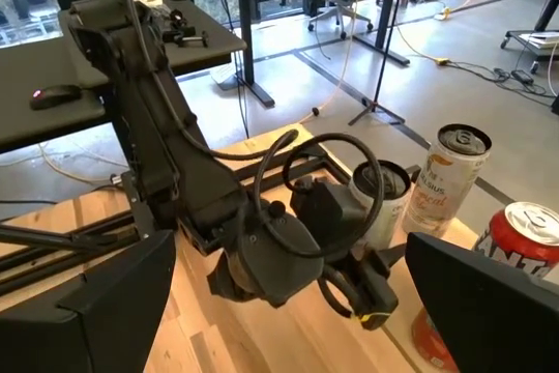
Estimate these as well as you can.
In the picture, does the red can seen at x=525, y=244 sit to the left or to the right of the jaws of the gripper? right
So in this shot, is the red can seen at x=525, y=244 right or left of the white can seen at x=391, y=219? right
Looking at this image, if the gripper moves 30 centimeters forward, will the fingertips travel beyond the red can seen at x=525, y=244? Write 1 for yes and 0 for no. 1
